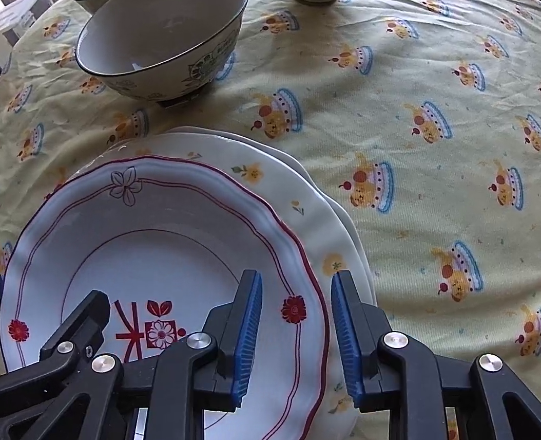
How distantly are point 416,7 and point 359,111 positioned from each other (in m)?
0.18

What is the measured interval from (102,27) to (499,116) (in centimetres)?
33.6

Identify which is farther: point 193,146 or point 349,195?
point 349,195

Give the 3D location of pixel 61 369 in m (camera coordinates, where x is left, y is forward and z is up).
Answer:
(0.063, 0.071, -0.045)

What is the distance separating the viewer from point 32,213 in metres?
0.21

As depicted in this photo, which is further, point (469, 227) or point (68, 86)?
point (68, 86)

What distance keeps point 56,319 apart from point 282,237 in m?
0.13

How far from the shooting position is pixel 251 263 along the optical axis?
14.5 cm

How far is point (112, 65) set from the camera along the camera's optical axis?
7.48 inches

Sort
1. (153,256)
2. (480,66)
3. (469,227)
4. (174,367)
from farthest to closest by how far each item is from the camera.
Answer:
(480,66), (469,227), (153,256), (174,367)

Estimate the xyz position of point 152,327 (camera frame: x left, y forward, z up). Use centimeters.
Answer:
(5.7, 13.8, -5.1)

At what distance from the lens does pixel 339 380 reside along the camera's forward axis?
0.414 feet

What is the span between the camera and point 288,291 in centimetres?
13.7

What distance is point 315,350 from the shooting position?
125 mm

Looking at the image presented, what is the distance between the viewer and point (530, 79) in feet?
0.74

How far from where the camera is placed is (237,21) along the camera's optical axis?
162 millimetres

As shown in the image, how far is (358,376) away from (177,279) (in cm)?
9.9

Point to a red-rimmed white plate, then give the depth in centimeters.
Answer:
(153, 240), 14.9 centimeters
